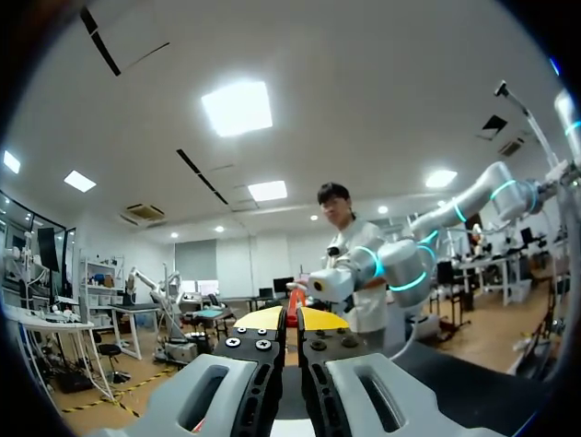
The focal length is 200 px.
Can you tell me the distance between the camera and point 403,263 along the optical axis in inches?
15.18

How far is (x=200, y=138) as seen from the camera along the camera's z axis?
6.130 feet

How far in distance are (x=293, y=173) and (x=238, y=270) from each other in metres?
2.91

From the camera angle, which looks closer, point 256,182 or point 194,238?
point 256,182

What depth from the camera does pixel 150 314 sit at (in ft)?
10.82

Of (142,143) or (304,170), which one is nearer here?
(142,143)

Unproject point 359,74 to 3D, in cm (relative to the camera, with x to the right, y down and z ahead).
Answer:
(60.4, -129.4, 130.9)

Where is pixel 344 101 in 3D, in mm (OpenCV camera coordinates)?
(531, -1163, 1638)

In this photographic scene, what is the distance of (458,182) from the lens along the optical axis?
3.35 metres

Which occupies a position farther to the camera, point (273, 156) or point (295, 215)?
point (295, 215)

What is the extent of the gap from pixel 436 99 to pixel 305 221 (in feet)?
12.42

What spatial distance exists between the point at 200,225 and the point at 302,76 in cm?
364.8

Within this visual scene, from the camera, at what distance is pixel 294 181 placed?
119.40 inches

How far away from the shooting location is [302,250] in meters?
4.64

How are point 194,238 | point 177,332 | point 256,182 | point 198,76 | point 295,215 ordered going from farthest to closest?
point 194,238 → point 295,215 → point 256,182 → point 177,332 → point 198,76

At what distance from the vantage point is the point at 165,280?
2318 millimetres

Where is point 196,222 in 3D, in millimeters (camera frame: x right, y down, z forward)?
(-2027, 79, 3874)

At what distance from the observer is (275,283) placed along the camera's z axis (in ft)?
13.16

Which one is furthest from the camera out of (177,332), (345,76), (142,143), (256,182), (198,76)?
(256,182)

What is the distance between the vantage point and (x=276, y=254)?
4624 millimetres

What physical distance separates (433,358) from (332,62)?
1.93 metres

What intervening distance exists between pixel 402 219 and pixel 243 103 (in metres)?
4.41

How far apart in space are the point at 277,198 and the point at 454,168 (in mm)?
3668
